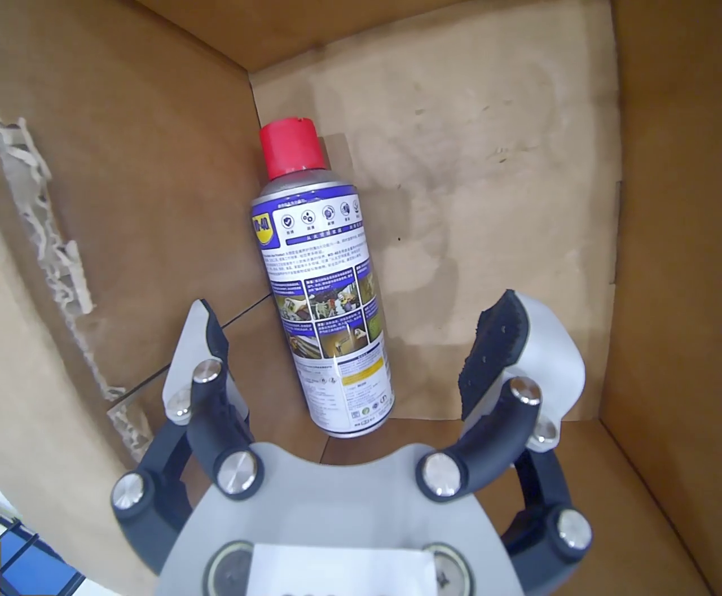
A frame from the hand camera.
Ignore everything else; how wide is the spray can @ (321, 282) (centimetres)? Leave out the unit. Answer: 6.1
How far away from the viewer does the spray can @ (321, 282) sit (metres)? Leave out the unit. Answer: 0.144
